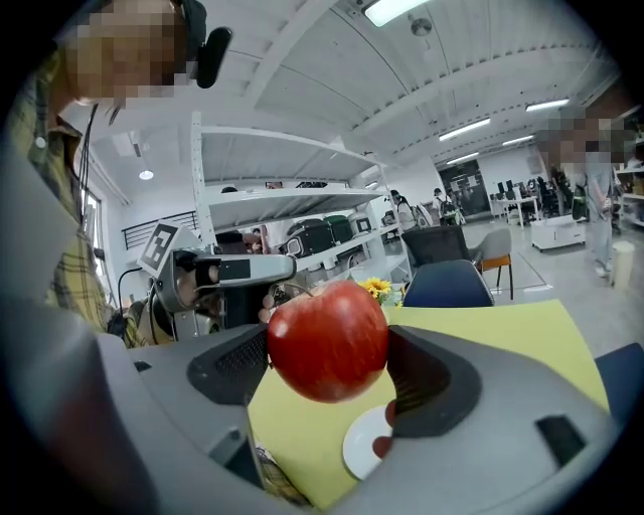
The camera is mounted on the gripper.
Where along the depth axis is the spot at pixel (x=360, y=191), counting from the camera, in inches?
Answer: 52.1 inches.
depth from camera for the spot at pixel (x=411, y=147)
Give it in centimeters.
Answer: I'd say 321.8 centimeters.
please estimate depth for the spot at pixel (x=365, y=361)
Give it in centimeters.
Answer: Its depth is about 6.6 centimeters.
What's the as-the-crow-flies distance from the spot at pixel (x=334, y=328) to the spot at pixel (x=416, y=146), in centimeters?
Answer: Looks like 485.4 centimeters.
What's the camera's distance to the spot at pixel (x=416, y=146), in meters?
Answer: Somewhere near 3.179 meters.
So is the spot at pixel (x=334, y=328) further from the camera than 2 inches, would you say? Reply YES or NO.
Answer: YES
